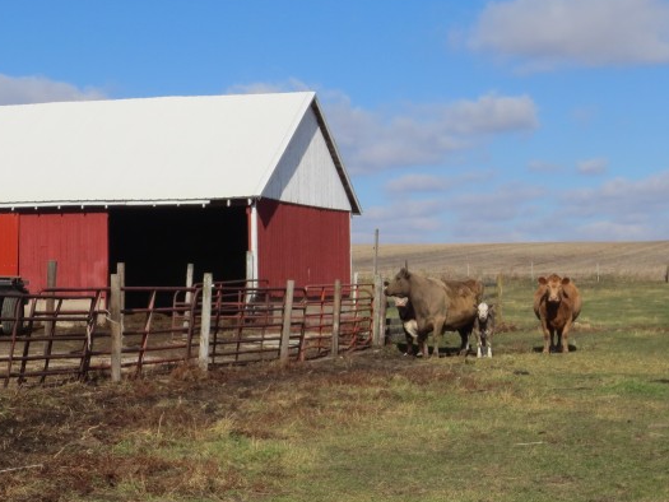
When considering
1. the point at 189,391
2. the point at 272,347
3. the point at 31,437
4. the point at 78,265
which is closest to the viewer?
the point at 31,437

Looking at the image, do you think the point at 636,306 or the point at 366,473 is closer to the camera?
the point at 366,473

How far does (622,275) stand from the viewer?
6678 cm

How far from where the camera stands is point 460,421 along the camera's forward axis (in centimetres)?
1289

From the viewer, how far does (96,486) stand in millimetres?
8986

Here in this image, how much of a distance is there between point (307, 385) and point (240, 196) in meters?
11.3

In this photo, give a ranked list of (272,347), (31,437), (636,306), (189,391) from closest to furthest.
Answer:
(31,437)
(189,391)
(272,347)
(636,306)

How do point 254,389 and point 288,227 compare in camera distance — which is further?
point 288,227

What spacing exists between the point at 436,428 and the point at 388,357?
8781mm

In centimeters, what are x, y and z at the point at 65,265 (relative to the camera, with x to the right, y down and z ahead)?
(-639, 34, 2791)

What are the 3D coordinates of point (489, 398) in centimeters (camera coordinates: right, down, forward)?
(191, 181, 1464)

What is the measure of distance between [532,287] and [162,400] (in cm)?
4067

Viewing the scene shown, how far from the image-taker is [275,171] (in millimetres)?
27831

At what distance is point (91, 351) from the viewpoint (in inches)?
599

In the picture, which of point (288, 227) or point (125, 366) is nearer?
point (125, 366)

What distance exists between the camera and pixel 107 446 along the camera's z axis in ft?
35.4

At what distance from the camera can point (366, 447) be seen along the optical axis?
1120 cm

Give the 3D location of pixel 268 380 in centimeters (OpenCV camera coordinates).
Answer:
(-92, 180, 1641)

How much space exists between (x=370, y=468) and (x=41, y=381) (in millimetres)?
6010

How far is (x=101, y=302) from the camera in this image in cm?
2665

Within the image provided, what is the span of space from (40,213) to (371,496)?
20.8 metres

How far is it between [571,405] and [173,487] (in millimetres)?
6599

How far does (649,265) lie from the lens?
78.8 metres
